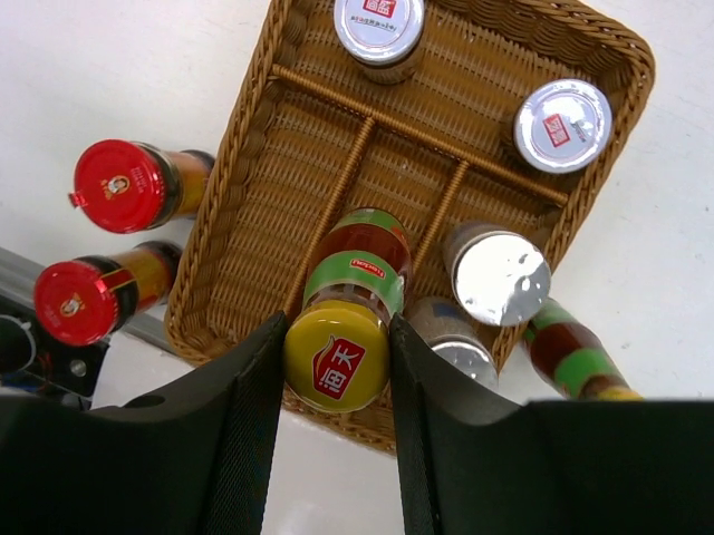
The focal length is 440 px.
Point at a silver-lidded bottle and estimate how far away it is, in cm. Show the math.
Pixel: (499, 272)
Endpoints: (472, 317), (514, 233)
Apparent span = sqrt((514 - 472)**2 + (317 - 233)**2) = 94 px
Physical span ~ 5.7 cm
Distance = focal length * physical span / apparent span = 440 * 5.7 / 94 = 26.7 cm
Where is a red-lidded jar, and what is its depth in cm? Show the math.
Pixel: (87, 295)
Endpoints: (102, 256), (120, 328)
Apparent span = sqrt((120 - 102)**2 + (328 - 256)**2) = 74 px
Physical span ~ 5.8 cm
Distance = focal length * physical span / apparent span = 440 * 5.8 / 74 = 34.5 cm
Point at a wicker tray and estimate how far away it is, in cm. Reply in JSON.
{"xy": [324, 142], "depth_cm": 40.9}
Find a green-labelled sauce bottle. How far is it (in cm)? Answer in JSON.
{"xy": [569, 356], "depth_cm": 29.9}
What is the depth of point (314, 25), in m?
0.386
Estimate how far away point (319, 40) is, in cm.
38.9
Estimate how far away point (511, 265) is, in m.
0.263
